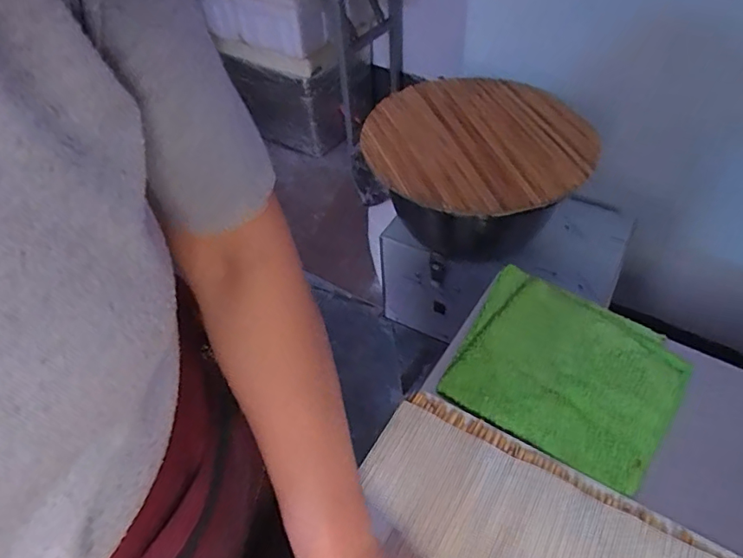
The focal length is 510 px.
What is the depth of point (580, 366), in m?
0.541
